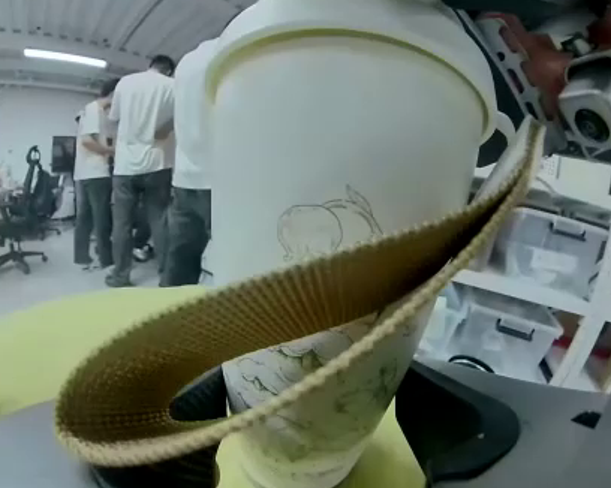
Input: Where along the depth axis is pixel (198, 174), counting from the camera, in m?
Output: 0.845 meters
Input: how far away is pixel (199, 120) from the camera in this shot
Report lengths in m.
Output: 0.778 meters
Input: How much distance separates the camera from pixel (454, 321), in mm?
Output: 817 millimeters
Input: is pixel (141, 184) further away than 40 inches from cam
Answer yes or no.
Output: yes
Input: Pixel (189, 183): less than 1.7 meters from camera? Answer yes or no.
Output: yes
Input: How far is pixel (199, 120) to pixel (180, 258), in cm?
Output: 65.6 centimeters
